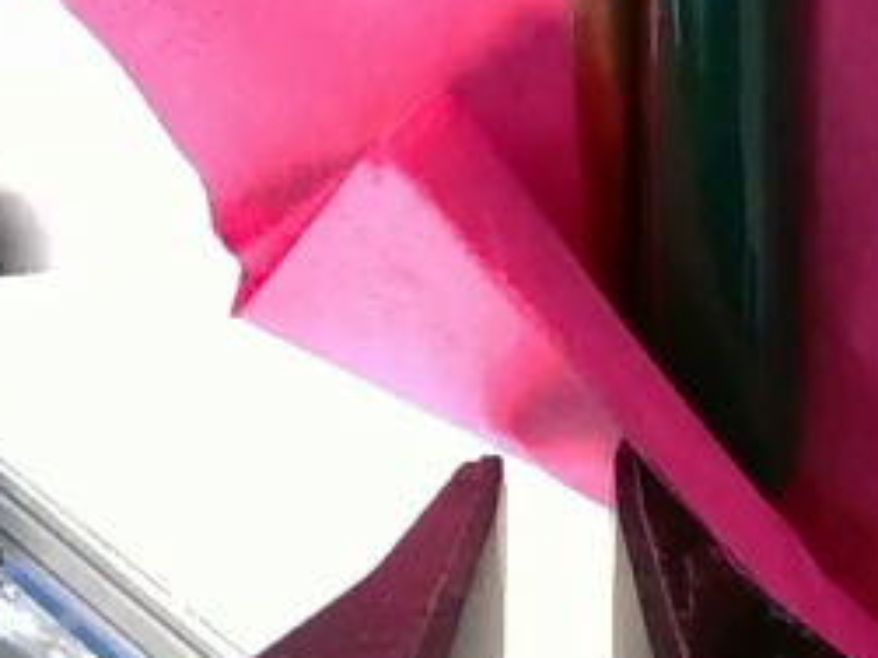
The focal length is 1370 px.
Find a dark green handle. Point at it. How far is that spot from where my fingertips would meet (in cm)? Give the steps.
Where the fingertips would meet: pixel (558, 478), depth ≈ 14.9 cm
Dark green handle: pixel (722, 215), depth ≈ 11.9 cm
Ahead = object depth − fingertip depth = 11.9 − 14.9 = -3.0 cm
Right of the fingertips ≈ 1.4 cm
Down from the fingertips ≈ -2.6 cm
Distance = √(ahead² + right² + down²) = √((-3.0)² + 1.4² + (-2.6)²) = 4.2 cm
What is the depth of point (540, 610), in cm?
20.6
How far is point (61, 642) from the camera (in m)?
0.405
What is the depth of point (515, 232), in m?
0.143
